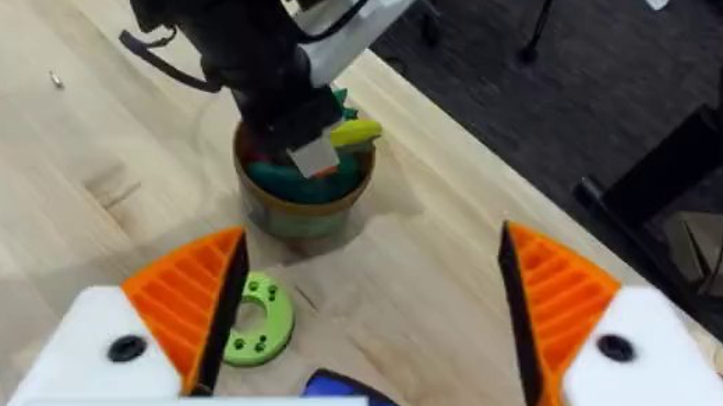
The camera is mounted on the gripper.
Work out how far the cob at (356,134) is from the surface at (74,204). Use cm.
30.9
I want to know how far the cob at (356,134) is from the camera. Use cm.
46.6
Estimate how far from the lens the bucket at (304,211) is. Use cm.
46.9
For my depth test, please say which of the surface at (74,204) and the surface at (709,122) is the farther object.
surface at (709,122)
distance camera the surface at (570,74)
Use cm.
213.7
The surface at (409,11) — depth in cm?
215.9
